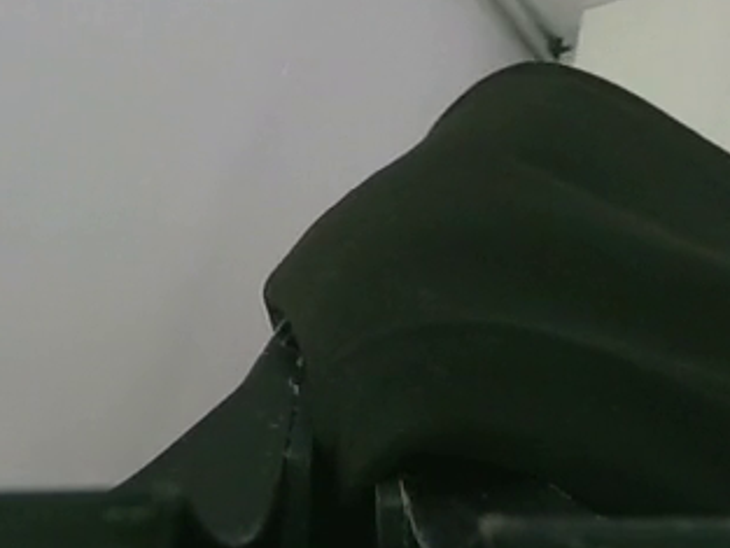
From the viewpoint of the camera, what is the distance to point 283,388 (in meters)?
0.104

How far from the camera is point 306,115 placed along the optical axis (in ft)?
2.078

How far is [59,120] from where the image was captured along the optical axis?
484mm

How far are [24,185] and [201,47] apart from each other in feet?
0.511

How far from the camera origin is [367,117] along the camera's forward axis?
0.684m

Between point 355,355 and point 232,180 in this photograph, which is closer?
point 355,355

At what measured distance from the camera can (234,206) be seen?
1.895ft

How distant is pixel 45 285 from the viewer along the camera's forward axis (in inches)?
18.60

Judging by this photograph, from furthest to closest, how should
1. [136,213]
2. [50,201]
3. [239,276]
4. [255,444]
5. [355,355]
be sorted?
[239,276] > [136,213] > [50,201] > [355,355] > [255,444]

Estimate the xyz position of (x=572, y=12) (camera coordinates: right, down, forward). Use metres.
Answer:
(0.197, -0.248, 0.853)

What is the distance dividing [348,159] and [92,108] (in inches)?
8.49

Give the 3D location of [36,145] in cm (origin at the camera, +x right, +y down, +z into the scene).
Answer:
(-17.4, -6.8, 47.2)

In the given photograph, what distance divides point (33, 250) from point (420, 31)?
40.0 centimetres

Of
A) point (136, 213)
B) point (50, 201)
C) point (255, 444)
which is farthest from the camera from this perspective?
point (136, 213)

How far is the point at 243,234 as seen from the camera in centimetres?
58.2

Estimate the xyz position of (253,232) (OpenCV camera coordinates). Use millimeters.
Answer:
(-73, -28, 589)

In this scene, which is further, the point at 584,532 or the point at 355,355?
the point at 355,355

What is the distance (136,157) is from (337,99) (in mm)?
187

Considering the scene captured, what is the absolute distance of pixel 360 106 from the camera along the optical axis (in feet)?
2.230

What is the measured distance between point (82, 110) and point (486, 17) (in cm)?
45.0

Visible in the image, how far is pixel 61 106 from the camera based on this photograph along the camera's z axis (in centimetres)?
48.5

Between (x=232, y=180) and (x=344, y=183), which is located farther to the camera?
(x=344, y=183)
